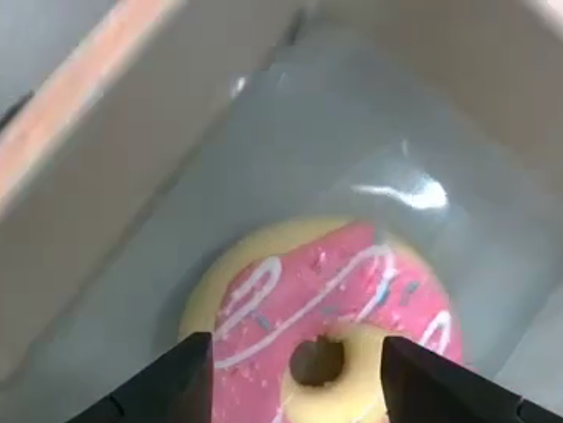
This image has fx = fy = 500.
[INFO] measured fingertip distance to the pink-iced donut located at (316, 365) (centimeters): 3
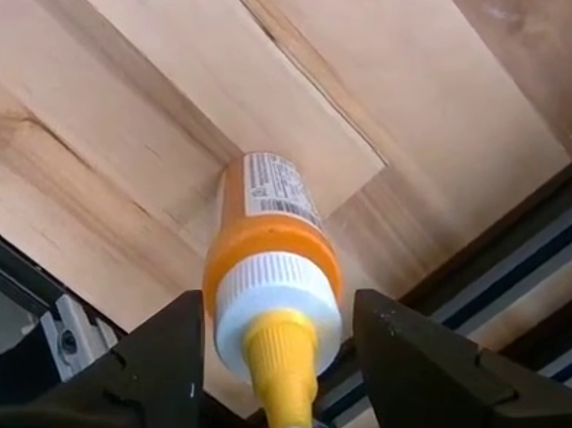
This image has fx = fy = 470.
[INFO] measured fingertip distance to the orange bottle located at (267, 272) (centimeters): 2
